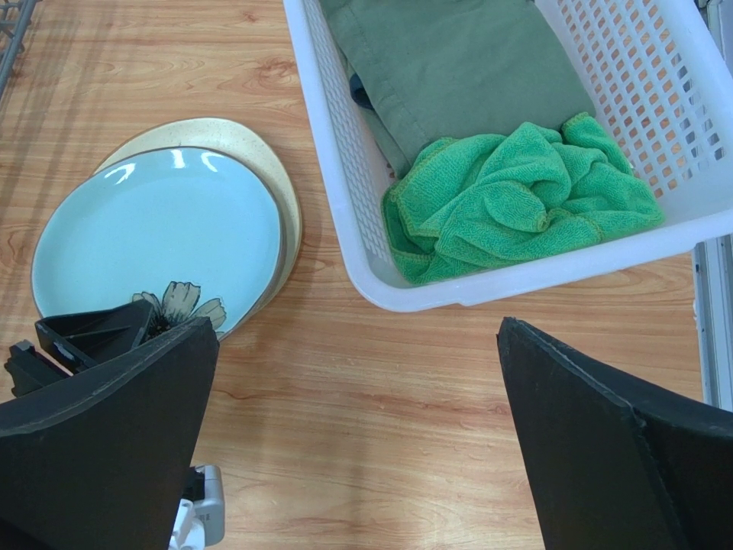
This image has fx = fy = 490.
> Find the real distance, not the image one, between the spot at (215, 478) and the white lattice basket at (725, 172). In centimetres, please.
about 36 cm
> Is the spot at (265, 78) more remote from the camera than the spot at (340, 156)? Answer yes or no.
yes
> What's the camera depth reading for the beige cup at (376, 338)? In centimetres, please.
not in view
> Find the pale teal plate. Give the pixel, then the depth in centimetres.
(158, 235), 41 cm
